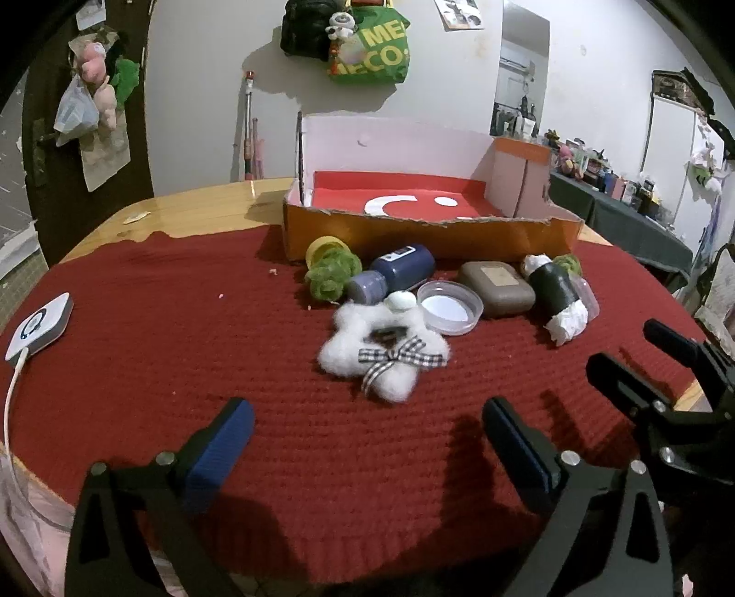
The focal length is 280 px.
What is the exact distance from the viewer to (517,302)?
0.542 feet

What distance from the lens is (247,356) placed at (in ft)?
0.446

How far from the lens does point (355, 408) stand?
11.8 centimetres

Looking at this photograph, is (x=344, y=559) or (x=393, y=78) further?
(x=393, y=78)

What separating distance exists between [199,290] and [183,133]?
1.418 meters

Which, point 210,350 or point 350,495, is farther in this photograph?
point 210,350

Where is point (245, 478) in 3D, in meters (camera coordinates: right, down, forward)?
(-0.048, 0.062, 0.090)

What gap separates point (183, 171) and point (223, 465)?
5.147ft

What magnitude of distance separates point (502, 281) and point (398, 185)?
25.1cm

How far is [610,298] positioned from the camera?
8.08 inches

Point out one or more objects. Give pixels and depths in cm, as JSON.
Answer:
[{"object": "red cloth", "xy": [183, 321], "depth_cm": 15.2}, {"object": "open cardboard box", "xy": [413, 234], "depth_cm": 18.5}, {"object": "white wool star", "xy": [381, 353], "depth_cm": 12.6}]

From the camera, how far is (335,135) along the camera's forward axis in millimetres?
309

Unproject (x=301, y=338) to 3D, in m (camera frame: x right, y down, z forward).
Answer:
(-0.036, 0.010, 0.148)

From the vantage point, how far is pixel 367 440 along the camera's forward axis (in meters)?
0.107

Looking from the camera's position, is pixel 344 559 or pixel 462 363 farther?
pixel 462 363

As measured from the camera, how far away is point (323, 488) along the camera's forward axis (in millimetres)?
91

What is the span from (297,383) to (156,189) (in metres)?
1.664

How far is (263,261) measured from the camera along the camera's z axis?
0.207m
